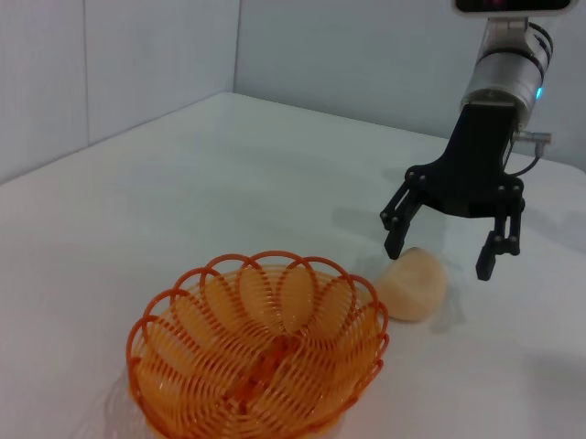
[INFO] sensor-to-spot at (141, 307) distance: 36.5 cm
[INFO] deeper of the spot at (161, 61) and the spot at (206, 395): the spot at (161, 61)
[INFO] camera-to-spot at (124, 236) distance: 44.2 cm
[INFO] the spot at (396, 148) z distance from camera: 73.7 cm
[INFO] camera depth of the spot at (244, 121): 75.2 cm
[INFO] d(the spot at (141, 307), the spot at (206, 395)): 9.5 cm
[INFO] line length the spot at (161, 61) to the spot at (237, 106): 16.1 cm
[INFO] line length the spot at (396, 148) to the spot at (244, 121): 20.6 cm
